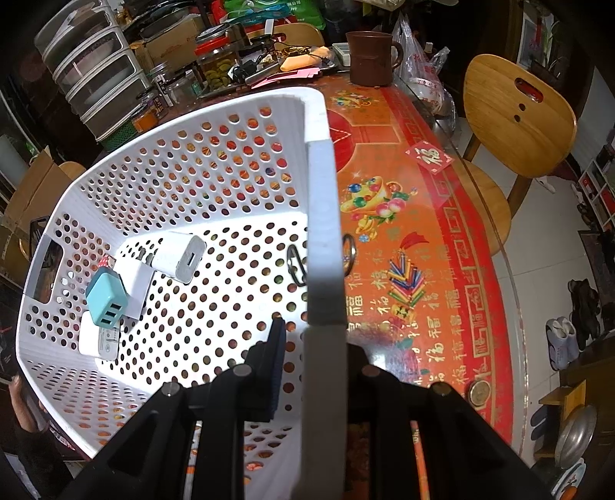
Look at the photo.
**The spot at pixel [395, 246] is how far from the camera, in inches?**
7.9 inches

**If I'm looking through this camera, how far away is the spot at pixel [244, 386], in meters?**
0.071 meters

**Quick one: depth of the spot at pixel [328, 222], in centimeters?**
6.9 centimeters

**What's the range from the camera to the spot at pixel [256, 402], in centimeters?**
6.6 centimeters

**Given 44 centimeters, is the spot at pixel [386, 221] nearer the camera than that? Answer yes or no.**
Yes

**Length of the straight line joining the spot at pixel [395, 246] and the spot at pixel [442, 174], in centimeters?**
12.4 centimeters

